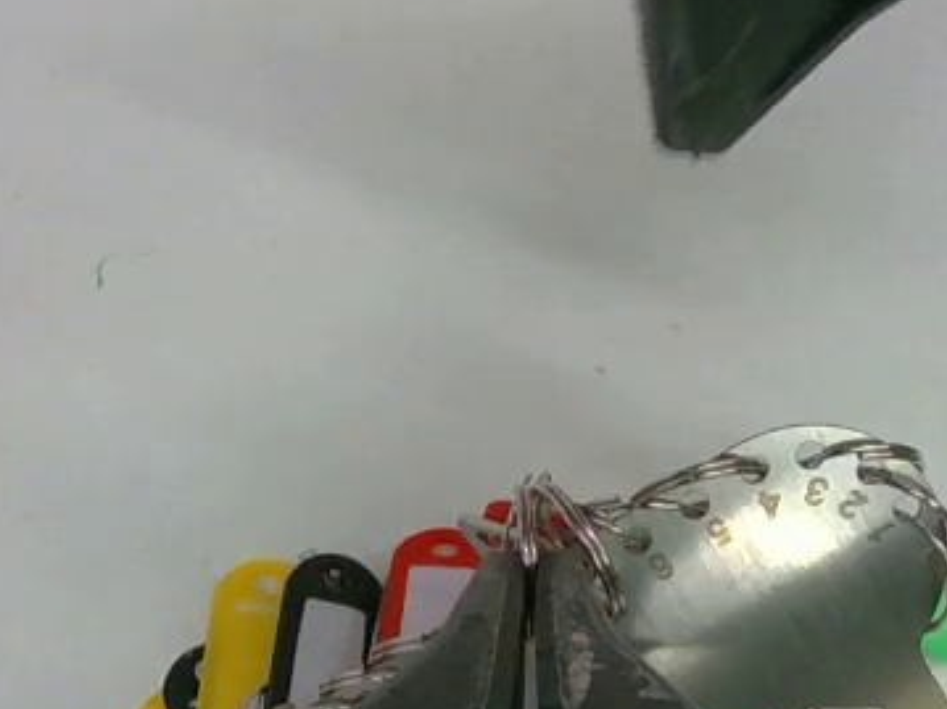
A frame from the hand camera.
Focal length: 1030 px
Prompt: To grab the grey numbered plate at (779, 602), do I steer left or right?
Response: Right.

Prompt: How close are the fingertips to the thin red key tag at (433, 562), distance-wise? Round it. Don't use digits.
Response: Seven centimetres.

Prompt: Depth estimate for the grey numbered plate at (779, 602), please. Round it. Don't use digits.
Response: Sixteen centimetres.

